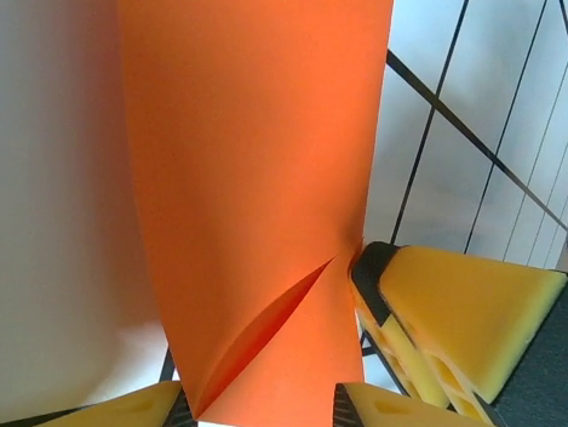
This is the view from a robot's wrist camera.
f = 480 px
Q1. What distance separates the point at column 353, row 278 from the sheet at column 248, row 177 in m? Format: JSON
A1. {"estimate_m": 0.059}

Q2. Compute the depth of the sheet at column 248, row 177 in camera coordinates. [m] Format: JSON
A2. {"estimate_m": 0.104}

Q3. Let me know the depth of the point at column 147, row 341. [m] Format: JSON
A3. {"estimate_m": 0.098}

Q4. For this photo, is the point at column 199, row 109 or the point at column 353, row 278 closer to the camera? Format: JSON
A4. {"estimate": "point at column 199, row 109"}

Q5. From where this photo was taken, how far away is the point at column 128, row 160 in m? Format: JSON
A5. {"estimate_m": 0.085}

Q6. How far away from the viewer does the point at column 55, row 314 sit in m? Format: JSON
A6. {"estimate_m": 0.080}

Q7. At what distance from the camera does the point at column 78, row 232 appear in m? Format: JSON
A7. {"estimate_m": 0.080}

